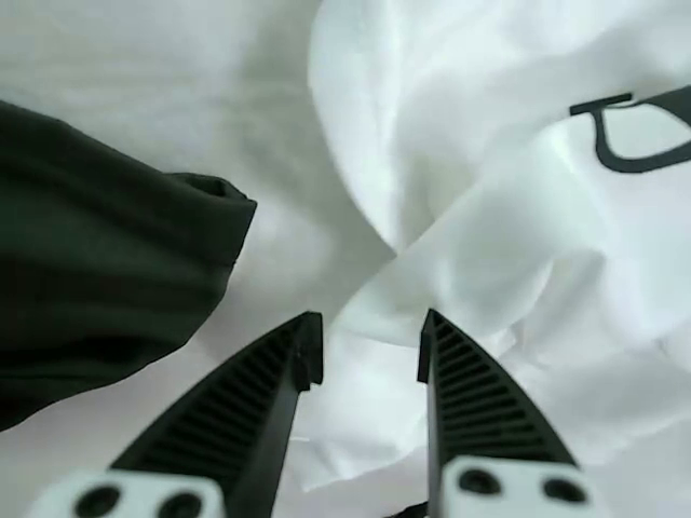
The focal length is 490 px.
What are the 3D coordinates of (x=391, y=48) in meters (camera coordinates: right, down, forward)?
(0.011, -0.052, 0.120)

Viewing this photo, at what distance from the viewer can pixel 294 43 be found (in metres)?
0.12

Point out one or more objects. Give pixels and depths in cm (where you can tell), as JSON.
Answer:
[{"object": "dark cloth", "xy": [98, 260], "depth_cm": 13.1}, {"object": "white shirt", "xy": [518, 248]}]

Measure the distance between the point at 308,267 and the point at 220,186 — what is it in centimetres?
3.9

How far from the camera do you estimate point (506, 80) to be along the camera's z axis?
0.416 ft

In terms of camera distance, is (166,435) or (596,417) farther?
(596,417)

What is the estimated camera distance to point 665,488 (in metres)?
0.26

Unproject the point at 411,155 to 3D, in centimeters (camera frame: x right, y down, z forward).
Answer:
(1.9, -2.9, 13.7)

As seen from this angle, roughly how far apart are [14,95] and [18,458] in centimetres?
15.5

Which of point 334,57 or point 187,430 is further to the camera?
point 334,57

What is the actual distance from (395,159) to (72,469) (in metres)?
0.19

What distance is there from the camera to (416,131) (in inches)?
5.22

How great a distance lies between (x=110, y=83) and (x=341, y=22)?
5.8 centimetres

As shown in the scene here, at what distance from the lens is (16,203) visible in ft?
0.41

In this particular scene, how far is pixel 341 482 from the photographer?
0.764 feet

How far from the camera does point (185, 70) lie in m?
0.12

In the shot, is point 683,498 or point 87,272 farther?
point 683,498

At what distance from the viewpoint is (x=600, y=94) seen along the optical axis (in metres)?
0.13
